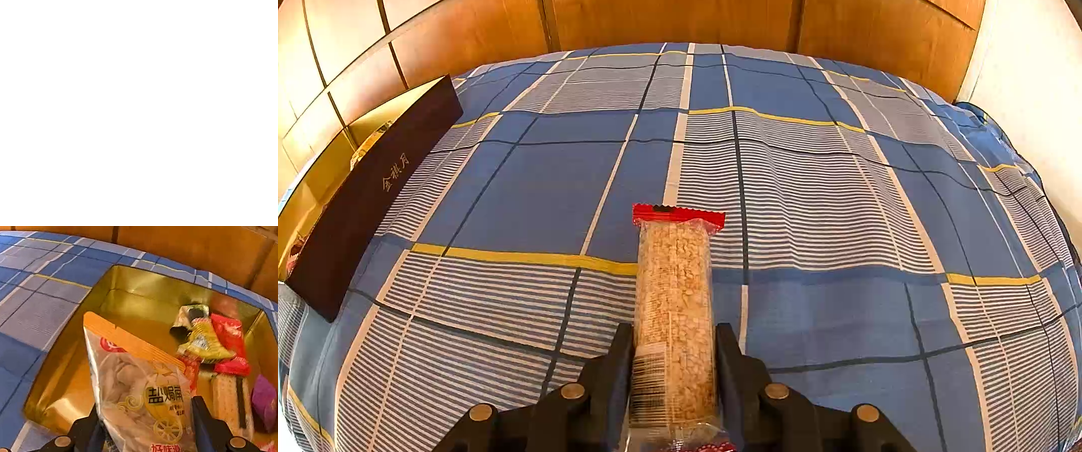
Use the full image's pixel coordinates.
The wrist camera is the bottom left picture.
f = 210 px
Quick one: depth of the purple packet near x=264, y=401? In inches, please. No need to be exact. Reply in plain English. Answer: The depth of the purple packet near x=264, y=401 is 8 in.
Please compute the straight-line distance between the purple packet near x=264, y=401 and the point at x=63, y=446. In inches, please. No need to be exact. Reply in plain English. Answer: Measured in 3D, the distance from the purple packet near x=264, y=401 to the point at x=63, y=446 is 9 in.
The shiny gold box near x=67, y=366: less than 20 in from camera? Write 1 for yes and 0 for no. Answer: 1
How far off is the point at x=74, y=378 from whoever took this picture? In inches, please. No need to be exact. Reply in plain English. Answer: In camera coordinates, the point at x=74, y=378 has a depth of 10 in.
